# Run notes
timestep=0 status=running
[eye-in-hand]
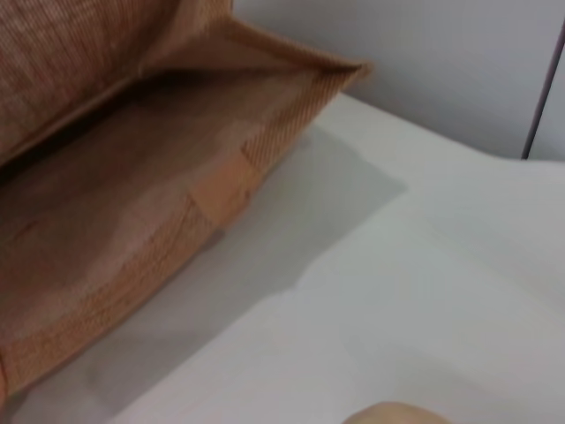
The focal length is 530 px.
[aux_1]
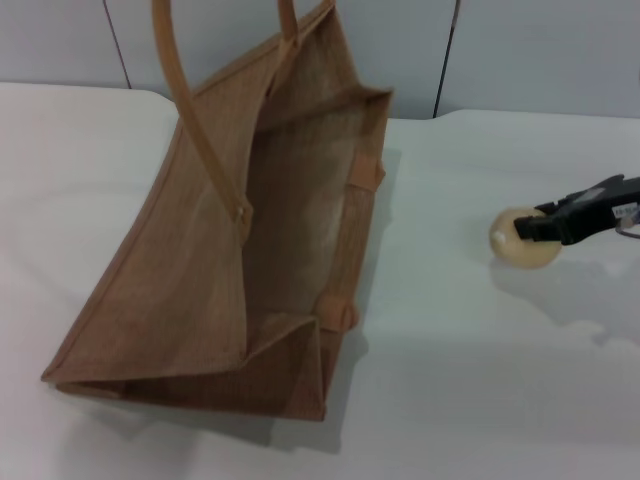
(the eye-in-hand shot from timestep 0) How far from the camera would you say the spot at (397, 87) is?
39 cm.

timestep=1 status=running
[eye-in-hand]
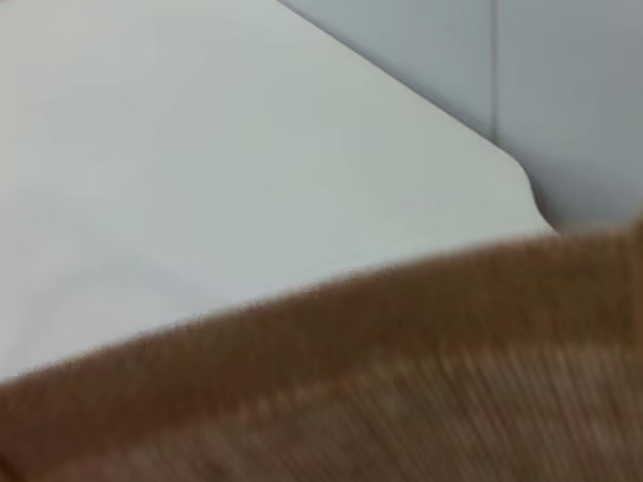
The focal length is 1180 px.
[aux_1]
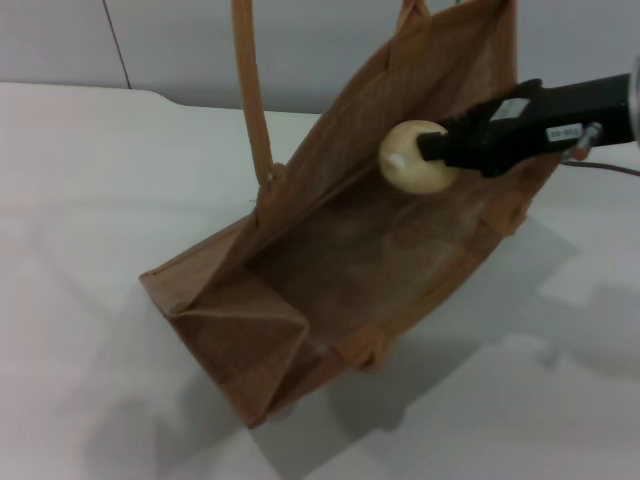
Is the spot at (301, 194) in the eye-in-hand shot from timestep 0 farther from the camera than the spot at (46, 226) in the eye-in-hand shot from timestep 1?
No.

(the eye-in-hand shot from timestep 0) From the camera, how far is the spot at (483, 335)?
27 cm.

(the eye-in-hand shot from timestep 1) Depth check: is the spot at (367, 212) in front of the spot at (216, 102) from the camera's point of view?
Yes.

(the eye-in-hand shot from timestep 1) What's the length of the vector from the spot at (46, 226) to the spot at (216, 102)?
13 cm.

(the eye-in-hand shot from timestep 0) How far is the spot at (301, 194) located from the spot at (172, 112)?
11 cm.

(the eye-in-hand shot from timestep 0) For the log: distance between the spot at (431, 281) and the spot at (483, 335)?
4 cm.

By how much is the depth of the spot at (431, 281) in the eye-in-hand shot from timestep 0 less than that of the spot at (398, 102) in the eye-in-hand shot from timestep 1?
37 cm.

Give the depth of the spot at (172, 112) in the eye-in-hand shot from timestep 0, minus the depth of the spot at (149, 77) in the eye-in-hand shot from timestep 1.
-35 cm.

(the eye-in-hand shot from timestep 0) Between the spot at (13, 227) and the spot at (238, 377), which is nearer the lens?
The spot at (238, 377).

